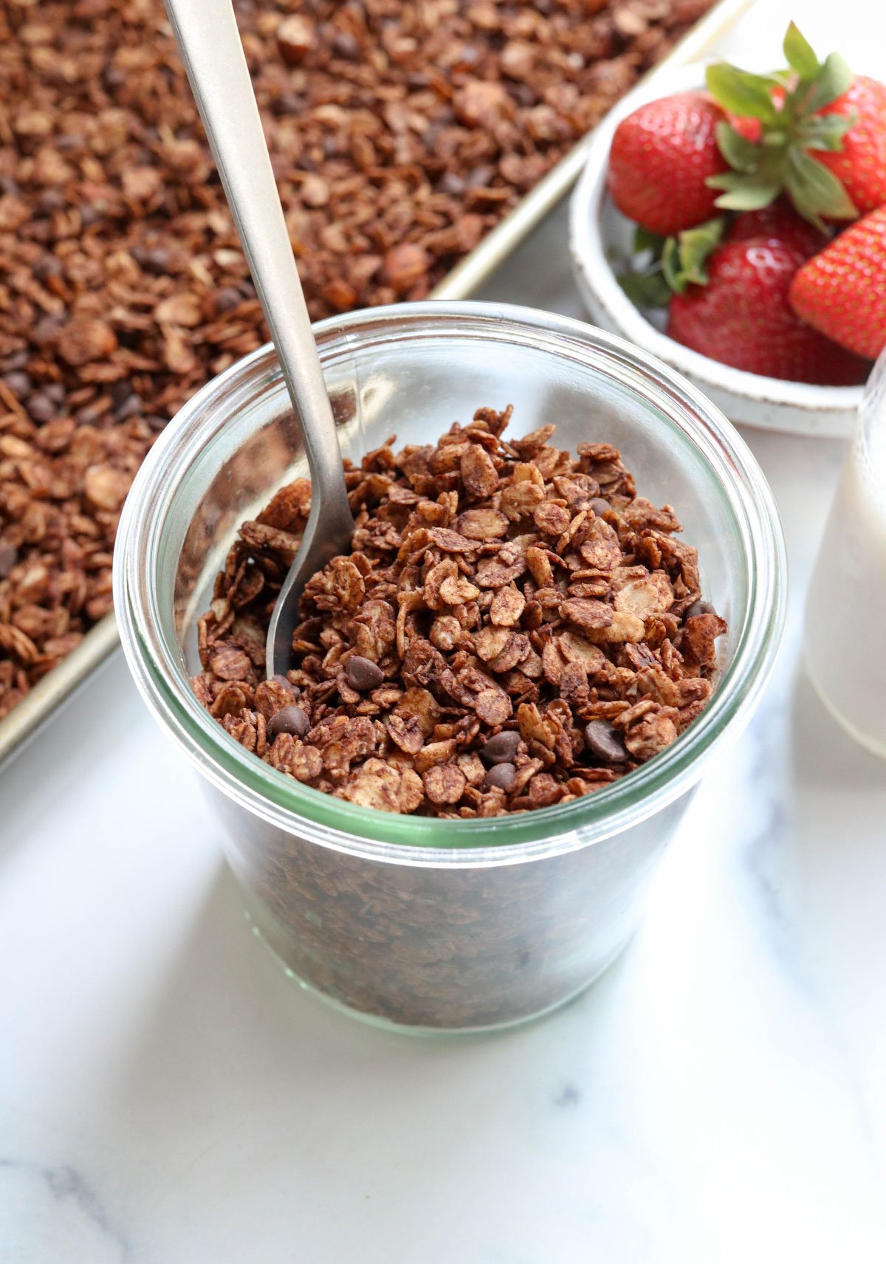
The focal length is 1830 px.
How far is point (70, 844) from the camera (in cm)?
36.4
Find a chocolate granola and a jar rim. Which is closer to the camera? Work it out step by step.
Chocolate granola: at (466, 631), depth ≈ 29.9 cm
Jar rim: at (407, 828), depth ≈ 27.2 cm
Depths: 27.2 < 29.9
Answer: jar rim
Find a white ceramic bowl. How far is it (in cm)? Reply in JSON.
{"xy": [647, 328], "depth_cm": 39.1}
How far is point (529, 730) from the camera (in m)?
0.293
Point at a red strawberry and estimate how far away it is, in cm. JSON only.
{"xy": [756, 317], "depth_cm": 39.7}
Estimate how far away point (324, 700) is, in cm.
29.9
